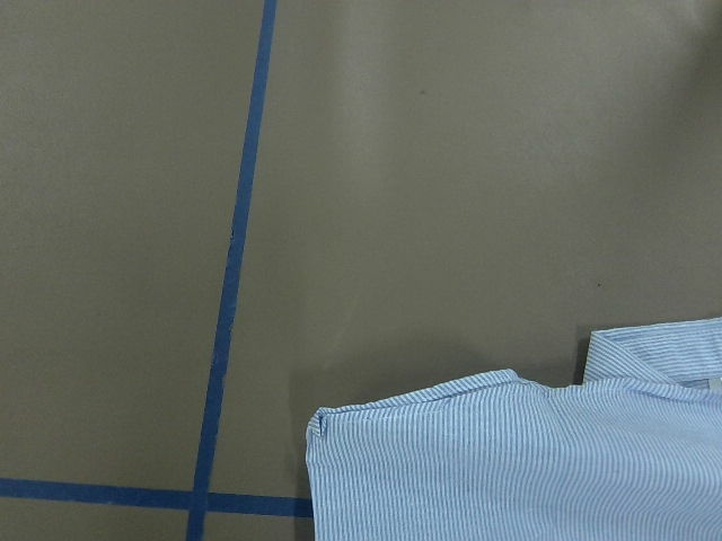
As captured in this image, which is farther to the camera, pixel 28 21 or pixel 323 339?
pixel 28 21

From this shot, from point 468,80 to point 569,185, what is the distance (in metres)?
0.107

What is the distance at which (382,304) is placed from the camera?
0.335 metres

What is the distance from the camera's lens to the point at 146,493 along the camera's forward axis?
0.980ft

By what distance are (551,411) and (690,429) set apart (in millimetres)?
85

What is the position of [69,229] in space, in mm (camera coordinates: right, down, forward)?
(-193, -29, 346)

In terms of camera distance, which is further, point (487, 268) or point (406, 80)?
point (406, 80)

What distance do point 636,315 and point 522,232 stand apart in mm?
89

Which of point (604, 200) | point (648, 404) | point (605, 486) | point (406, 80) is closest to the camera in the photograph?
point (605, 486)

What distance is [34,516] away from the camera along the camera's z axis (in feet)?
0.963

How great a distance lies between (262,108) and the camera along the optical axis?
377 mm

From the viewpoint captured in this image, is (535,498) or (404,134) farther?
(404,134)

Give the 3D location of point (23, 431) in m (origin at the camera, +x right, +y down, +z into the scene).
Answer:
(-0.199, 0.093, 0.307)

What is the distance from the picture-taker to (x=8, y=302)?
0.330 m

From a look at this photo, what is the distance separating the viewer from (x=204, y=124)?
37.2 centimetres

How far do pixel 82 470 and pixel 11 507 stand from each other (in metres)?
0.043

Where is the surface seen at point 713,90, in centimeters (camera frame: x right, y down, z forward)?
(26.3, -13.7, 38.9)

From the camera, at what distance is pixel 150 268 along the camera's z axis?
13.34 inches

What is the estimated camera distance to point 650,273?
0.345 meters

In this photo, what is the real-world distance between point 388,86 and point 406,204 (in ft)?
0.313

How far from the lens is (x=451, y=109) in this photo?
38.0 cm

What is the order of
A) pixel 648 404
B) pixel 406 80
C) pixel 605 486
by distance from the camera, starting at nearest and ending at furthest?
1. pixel 605 486
2. pixel 648 404
3. pixel 406 80

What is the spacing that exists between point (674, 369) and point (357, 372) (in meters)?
0.197
